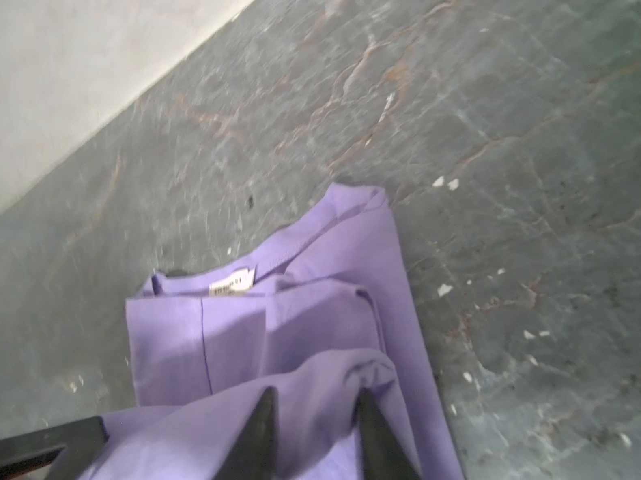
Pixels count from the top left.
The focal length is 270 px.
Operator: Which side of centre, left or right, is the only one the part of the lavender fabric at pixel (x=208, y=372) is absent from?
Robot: Right.
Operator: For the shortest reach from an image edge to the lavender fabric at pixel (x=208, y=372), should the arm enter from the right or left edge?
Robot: Left.
